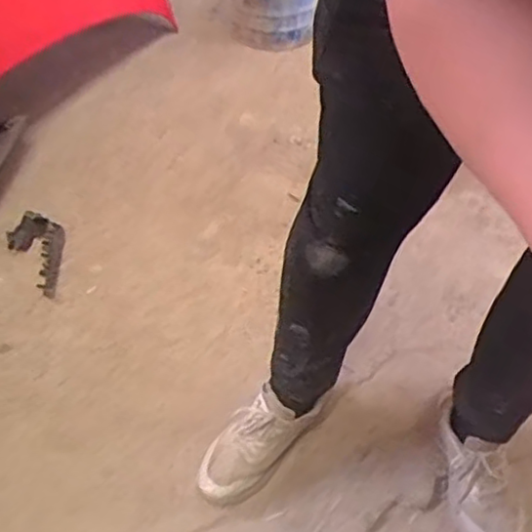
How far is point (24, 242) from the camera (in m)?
1.338
